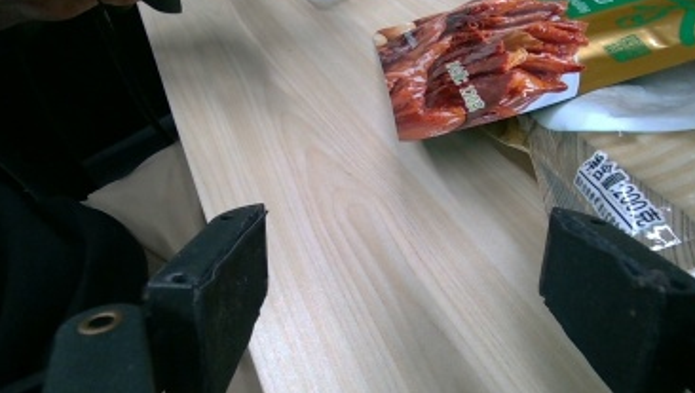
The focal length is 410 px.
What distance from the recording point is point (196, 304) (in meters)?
0.066

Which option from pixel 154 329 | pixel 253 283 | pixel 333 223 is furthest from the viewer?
pixel 333 223

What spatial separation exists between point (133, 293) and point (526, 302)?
0.299 meters

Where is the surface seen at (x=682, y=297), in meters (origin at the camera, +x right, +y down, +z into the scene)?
(0.052, 0.015, 0.061)

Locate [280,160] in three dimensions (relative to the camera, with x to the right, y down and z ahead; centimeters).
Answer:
(-3.9, -2.1, 24.4)

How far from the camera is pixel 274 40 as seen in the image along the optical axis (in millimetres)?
330

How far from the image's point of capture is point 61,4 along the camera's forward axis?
29.1 cm

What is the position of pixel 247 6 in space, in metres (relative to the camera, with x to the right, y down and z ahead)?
(-0.090, -0.173, 0.379)

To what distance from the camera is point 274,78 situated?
297 millimetres

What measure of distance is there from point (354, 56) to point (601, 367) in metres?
0.251

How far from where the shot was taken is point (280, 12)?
354 mm

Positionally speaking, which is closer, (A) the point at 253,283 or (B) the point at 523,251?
(A) the point at 253,283

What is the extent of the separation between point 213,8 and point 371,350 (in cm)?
35.8

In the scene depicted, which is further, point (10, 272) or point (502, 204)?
point (10, 272)

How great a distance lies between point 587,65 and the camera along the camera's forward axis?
169 millimetres

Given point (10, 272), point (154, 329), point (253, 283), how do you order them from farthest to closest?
point (10, 272) → point (253, 283) → point (154, 329)

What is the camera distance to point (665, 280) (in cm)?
6.4

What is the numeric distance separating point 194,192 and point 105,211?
93 millimetres

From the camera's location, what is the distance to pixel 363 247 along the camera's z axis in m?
0.192

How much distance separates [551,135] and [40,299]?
296 millimetres

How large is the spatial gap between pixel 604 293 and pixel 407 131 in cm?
12.3

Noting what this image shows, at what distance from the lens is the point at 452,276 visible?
0.171m

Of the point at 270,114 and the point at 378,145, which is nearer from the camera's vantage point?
the point at 378,145
